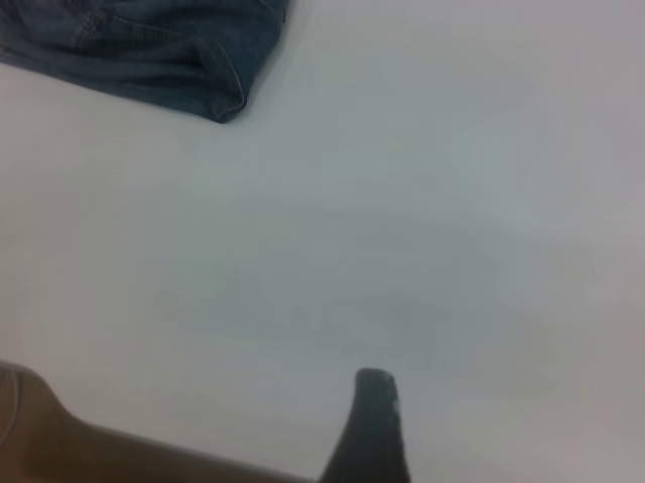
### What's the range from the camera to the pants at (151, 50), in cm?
Depth: 52.5cm.

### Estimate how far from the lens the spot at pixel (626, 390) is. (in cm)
Somewhere near 39.2cm.

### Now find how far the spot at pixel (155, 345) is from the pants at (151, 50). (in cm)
It's about 25.9cm.

